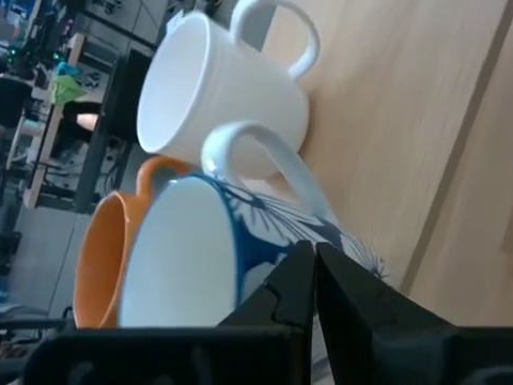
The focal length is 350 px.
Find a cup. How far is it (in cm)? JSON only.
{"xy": [216, 85], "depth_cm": 18.0}
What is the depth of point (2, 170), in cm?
258.0
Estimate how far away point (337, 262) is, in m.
0.087
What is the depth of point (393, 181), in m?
0.187
